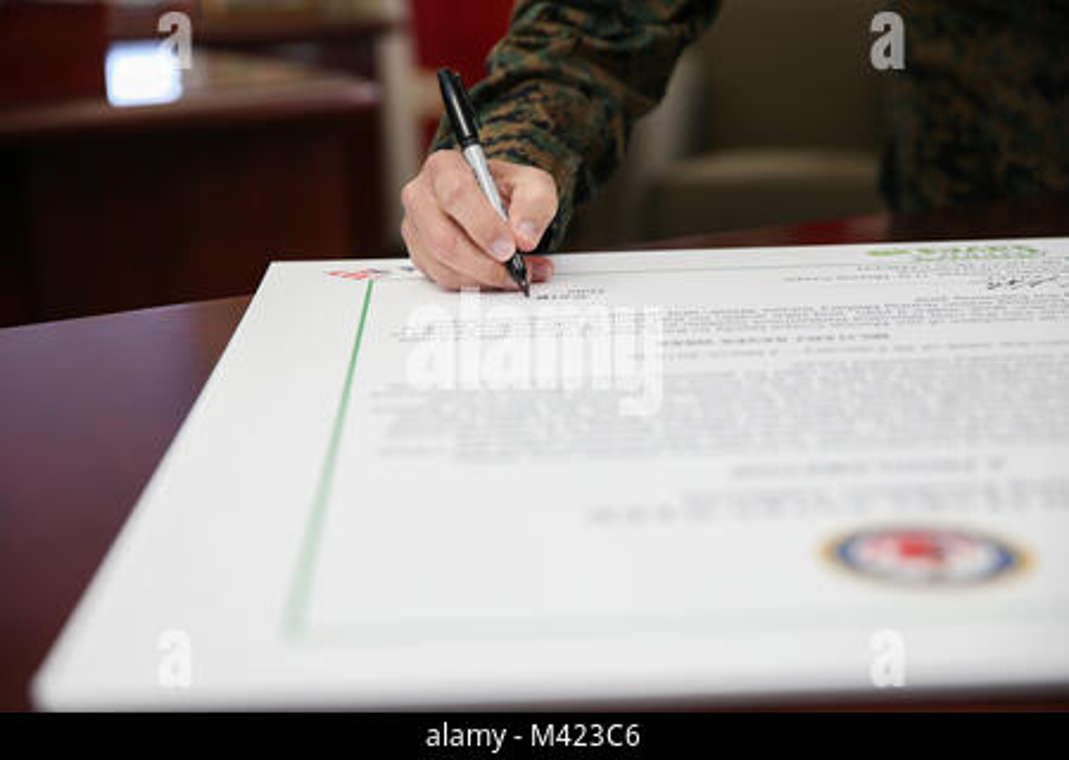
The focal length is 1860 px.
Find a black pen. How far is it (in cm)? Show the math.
Position in the image: (476, 155)
Edges: (443, 70), (528, 295)
Apparent span = sqrt((528 - 443)**2 + (295 - 70)**2) = 241 px
Physical span ~ 13.0 cm
Depth = focal length * physical span / apparent span = 1860 * 13.0 / 241 = 100.3 cm
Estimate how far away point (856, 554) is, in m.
0.651
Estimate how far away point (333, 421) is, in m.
0.760
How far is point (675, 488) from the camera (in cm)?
68.8
